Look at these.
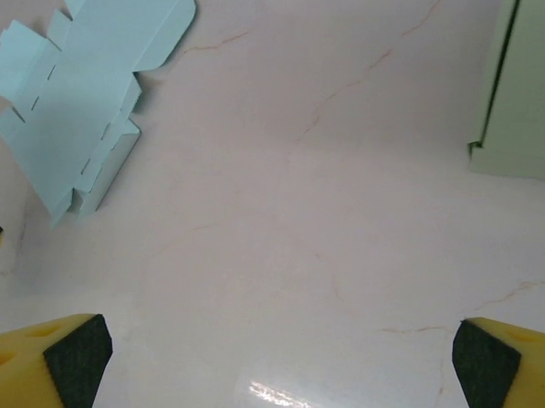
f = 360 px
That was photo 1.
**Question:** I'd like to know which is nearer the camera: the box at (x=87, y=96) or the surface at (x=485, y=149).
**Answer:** surface at (x=485, y=149)

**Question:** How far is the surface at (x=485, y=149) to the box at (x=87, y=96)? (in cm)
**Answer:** 39.4

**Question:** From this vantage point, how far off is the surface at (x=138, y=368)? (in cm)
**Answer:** 31.4

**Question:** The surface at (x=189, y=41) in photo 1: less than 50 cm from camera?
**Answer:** Yep

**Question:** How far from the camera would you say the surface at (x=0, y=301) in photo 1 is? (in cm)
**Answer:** 43.3

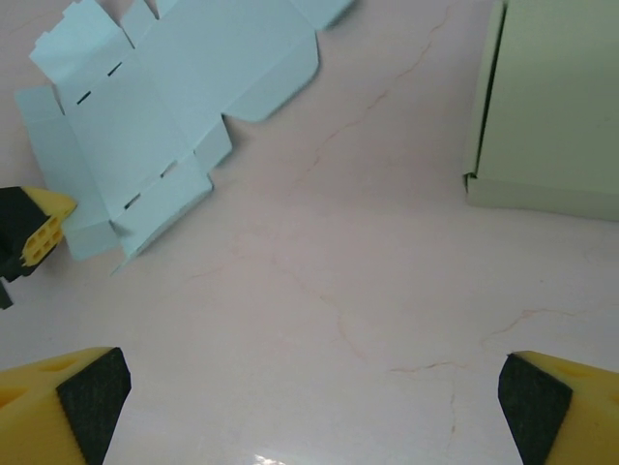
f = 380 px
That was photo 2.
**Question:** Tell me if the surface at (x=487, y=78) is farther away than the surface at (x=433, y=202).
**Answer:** Nope

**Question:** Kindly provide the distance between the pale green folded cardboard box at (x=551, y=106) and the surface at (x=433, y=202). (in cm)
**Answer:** 8.0

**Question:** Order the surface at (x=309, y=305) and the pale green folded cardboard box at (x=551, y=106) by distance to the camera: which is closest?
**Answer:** pale green folded cardboard box at (x=551, y=106)

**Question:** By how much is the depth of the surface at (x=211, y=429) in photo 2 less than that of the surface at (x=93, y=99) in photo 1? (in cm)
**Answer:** 12.2

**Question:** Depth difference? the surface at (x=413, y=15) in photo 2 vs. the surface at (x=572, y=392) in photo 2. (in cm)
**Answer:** 19.7

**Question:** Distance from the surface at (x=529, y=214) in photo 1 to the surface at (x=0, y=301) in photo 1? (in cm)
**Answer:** 53.9

